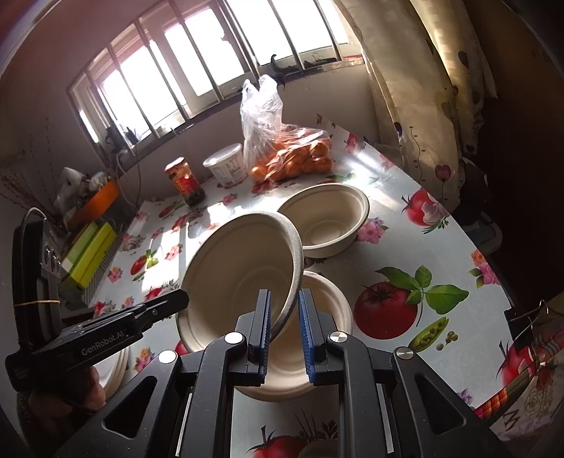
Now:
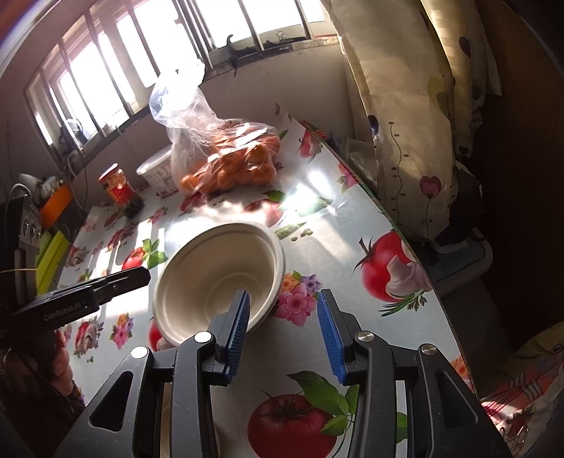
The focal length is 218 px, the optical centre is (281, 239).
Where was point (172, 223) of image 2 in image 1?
[247, 203]
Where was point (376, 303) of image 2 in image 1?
[419, 228]
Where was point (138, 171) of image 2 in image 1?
[205, 163]
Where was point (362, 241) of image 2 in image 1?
[403, 197]
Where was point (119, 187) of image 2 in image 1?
[186, 177]
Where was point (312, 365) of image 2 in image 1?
[390, 264]
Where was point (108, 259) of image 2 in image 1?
[177, 237]
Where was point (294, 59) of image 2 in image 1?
[330, 77]
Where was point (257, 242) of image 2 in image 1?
[340, 195]
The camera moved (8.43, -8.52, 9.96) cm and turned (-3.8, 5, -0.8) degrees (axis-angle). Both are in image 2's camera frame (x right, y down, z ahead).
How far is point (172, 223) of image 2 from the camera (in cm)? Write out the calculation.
Match in image 1: (247, 203)
Lens distortion: too large to triangulate
Depth ≈ 35.8 cm
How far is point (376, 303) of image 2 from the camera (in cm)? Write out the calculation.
Match in image 1: (419, 228)
Lens distortion: too large to triangulate
Depth ≈ 16.7 cm
